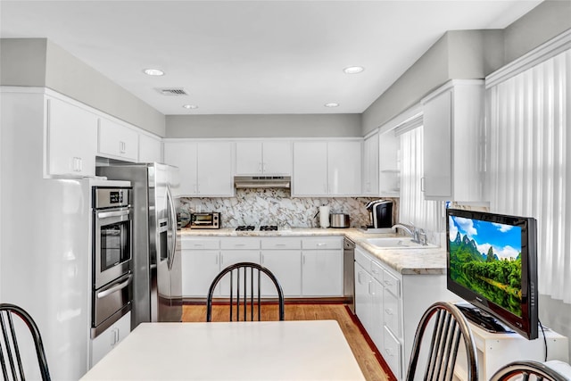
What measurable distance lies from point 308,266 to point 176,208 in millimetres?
1796

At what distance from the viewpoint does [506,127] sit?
2148 millimetres

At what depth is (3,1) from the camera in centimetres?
190

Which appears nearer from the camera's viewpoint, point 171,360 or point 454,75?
point 171,360

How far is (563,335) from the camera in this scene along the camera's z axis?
1.77 meters

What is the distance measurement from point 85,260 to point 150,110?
7.74 ft

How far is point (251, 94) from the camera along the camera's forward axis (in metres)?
3.73

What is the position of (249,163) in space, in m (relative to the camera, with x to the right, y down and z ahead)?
(-0.49, -0.36, 4.77)

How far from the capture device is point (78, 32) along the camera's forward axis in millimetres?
2268

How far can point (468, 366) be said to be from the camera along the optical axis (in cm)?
103

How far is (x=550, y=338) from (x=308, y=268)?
2915 millimetres

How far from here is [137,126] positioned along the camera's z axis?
153 inches

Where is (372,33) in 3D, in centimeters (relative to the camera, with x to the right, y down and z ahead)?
(56, -102, 230)

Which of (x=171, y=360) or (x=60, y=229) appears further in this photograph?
(x=60, y=229)

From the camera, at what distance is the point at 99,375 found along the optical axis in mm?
1254

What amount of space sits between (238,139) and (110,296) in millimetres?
2681

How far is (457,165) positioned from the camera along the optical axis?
7.58 feet

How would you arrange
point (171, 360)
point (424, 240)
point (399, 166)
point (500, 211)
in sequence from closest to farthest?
point (171, 360), point (500, 211), point (424, 240), point (399, 166)

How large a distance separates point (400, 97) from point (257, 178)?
7.24 ft

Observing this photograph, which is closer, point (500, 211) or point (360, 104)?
point (500, 211)

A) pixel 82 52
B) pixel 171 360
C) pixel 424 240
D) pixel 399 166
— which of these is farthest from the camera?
pixel 399 166

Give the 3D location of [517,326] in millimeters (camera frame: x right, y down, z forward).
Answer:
(999, 583, 1526)

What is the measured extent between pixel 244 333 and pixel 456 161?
1.70m
